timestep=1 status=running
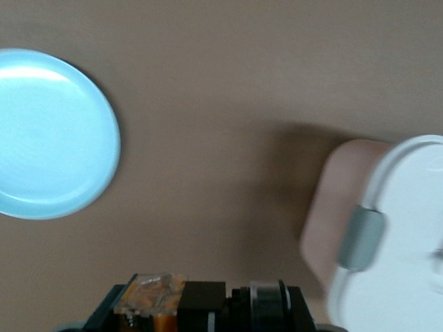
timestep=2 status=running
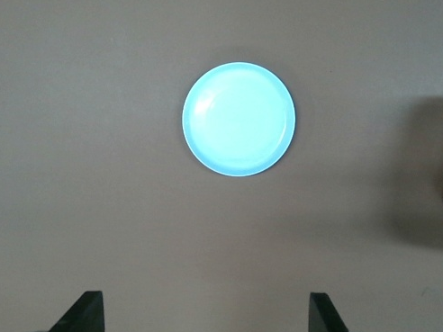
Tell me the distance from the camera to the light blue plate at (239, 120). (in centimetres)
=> 58.8
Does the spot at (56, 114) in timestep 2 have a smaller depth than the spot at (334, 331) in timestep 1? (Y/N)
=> N
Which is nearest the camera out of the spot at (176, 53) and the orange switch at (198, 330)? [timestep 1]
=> orange switch at (198, 330)
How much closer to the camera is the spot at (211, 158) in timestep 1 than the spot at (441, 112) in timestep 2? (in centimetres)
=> 12.0
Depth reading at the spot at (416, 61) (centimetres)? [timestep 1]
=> 48.1
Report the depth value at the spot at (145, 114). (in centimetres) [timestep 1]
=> 42.3
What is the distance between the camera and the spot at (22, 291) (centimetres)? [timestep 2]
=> 65.7
